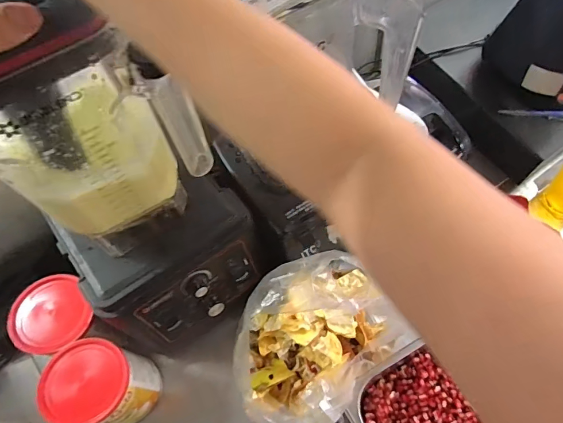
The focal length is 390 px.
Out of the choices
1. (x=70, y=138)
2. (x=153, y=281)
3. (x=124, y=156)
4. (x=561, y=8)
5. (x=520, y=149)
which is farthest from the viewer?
(x=520, y=149)

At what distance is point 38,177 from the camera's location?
331mm

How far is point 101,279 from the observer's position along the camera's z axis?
453 millimetres

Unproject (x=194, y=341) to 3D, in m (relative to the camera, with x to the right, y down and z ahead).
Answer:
(-0.125, 0.193, 0.578)

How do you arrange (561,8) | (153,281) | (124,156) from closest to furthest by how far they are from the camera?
(124,156) < (153,281) < (561,8)

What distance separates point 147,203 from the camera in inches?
16.59

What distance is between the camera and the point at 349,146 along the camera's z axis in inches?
8.06

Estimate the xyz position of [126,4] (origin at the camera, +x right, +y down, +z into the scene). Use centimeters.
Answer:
(-7.9, -10.6, 22.8)

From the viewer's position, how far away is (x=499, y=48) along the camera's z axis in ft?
2.10

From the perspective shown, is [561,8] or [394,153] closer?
[394,153]

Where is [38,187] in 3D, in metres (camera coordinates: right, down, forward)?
(-0.189, -0.017, 0.340)

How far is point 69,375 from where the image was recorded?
503 millimetres

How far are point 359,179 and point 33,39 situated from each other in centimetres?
21.2

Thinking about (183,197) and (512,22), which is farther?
(512,22)

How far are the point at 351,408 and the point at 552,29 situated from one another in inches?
24.65

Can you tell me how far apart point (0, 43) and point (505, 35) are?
26.35 inches

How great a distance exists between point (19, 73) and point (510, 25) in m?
0.66

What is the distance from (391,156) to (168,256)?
34.2 cm

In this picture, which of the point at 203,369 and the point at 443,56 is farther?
the point at 443,56

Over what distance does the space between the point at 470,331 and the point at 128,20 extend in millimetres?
235

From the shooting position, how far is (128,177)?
379 millimetres

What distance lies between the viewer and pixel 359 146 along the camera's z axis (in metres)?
0.20

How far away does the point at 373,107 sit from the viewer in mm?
200
